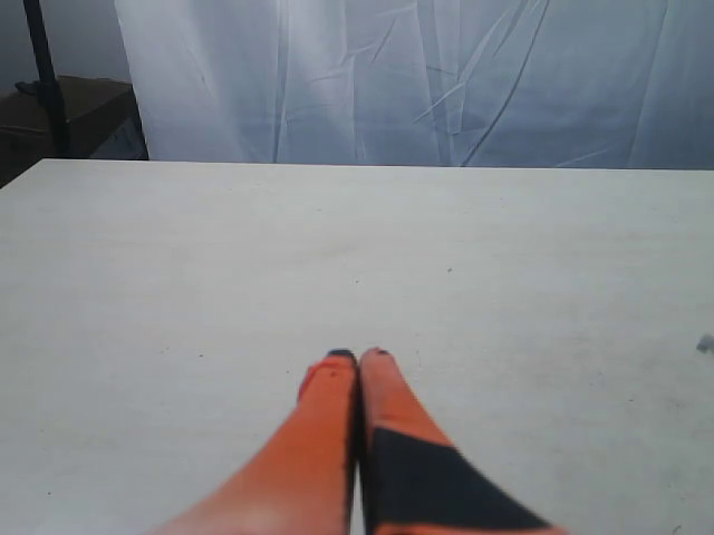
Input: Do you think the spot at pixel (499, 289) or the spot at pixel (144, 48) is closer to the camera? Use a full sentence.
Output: Between the spot at pixel (499, 289) and the spot at pixel (144, 48), the one more in the foreground is the spot at pixel (499, 289).
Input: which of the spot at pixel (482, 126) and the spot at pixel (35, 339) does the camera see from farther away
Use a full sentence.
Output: In this photo, of the spot at pixel (482, 126) and the spot at pixel (35, 339), the more distant one is the spot at pixel (482, 126).
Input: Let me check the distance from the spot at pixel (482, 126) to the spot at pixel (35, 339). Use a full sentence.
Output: Taking depth into account, the spot at pixel (482, 126) and the spot at pixel (35, 339) are 24.9 inches apart.
